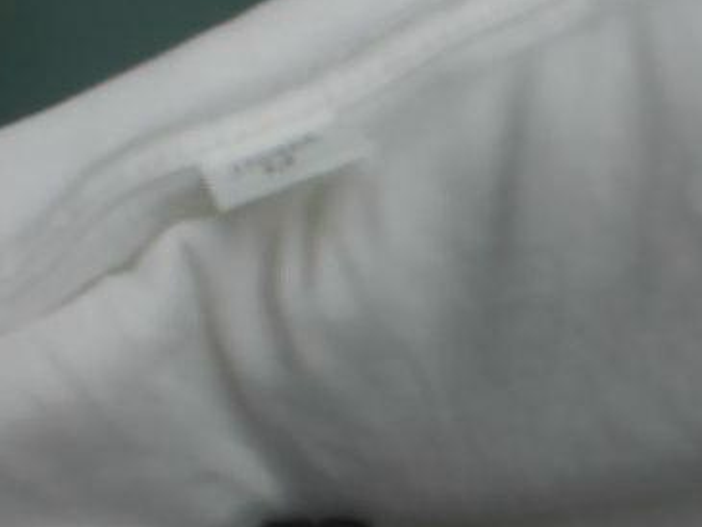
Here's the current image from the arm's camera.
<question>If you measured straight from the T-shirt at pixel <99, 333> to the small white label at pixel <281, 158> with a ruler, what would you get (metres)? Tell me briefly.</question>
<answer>Estimated: 0.031 m.</answer>
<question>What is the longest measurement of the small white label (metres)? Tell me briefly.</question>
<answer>Roughly 0.020 m at its longest.</answer>
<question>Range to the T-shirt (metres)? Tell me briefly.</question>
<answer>It's 0.110 m away.</answer>
